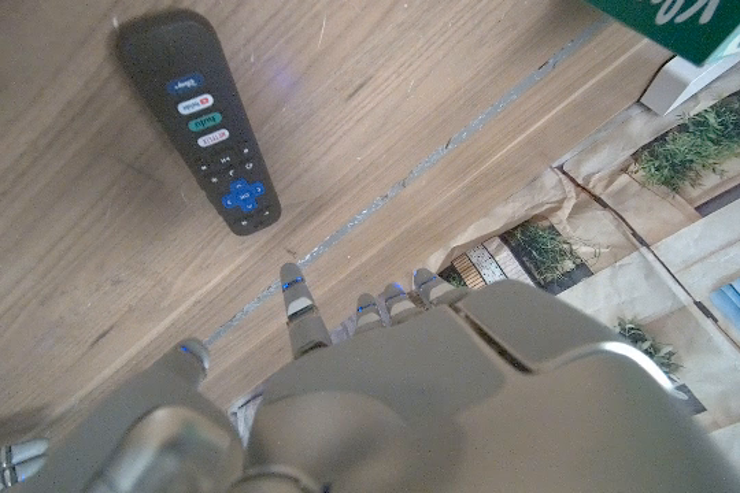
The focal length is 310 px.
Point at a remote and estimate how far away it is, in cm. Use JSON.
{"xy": [171, 55], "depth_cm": 13.1}
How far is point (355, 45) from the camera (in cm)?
18.6
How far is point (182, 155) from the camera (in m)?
0.165
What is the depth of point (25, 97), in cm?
12.9
